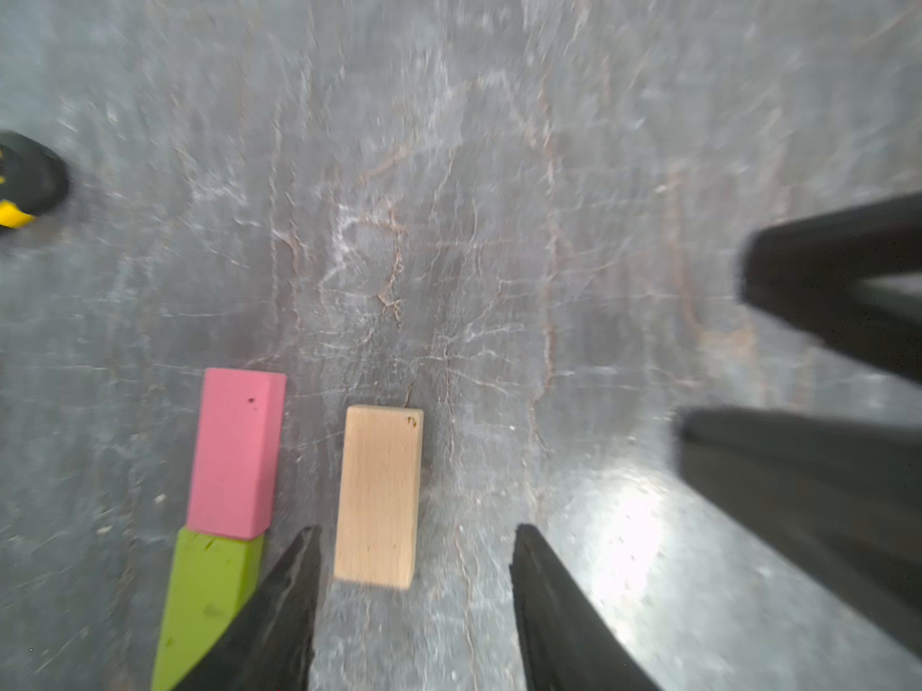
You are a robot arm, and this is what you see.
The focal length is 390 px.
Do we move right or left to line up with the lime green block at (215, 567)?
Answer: Pretty sure it's left.
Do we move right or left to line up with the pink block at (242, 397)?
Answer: Pretty sure it's left.
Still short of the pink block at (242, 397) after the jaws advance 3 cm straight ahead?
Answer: yes
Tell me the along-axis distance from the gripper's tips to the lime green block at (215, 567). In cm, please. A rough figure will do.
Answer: 3 cm or so.
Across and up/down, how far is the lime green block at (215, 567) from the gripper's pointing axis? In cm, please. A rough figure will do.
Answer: The gripper should go 8 cm left and 5 cm down.
